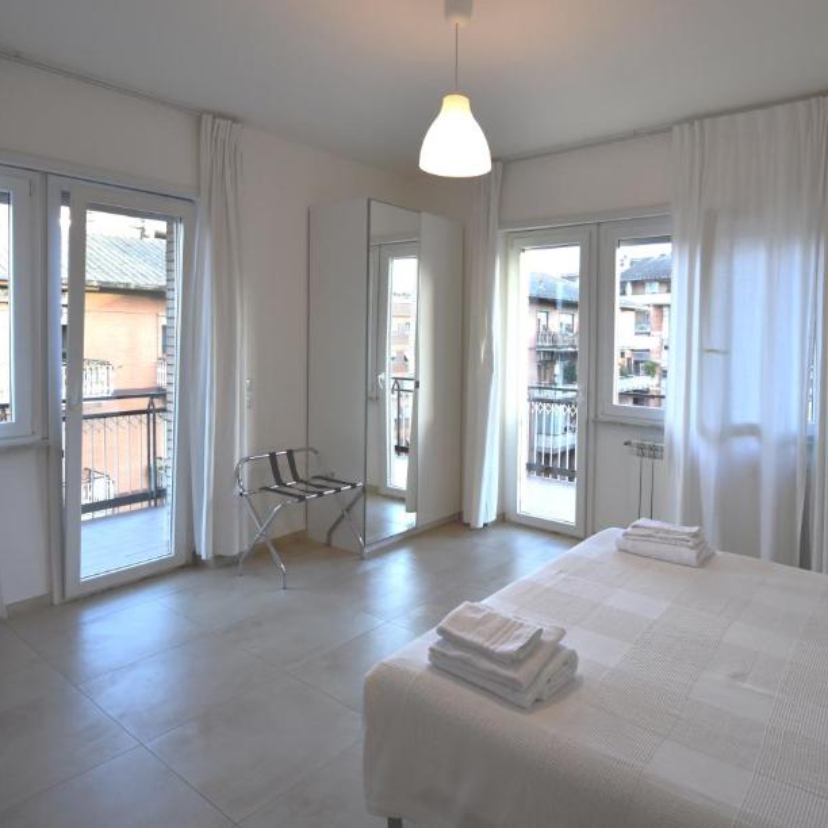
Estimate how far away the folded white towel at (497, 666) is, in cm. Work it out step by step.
Edge pixels: (428, 653), (564, 647)
Actual span ≈ 34.5 cm
Apparent span = √((564 − 428)² + (653 − 647)²) = 136 px
Focal length ≈ 610 px
Distance = focal length × actual span / apparent span = 610 × 34.5 / 136 = 154.7 cm
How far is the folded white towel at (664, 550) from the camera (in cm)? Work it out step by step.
Edge pixels: (616, 544), (711, 556)
Actual span ≈ 38.0 cm
Apparent span = √((711 − 616)² + (556 − 544)²) = 96 px
Distance = focal length × actual span / apparent span = 610 × 38.0 / 96 = 241.5 cm
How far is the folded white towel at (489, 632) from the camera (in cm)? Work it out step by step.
Edge pixels: (446, 615), (533, 649)
Actual span ≈ 24.7 cm
Apparent span = √((533 − 446)² + (649 − 615)²) = 93 px
Distance = focal length × actual span / apparent span = 610 × 24.7 / 93 = 162.0 cm
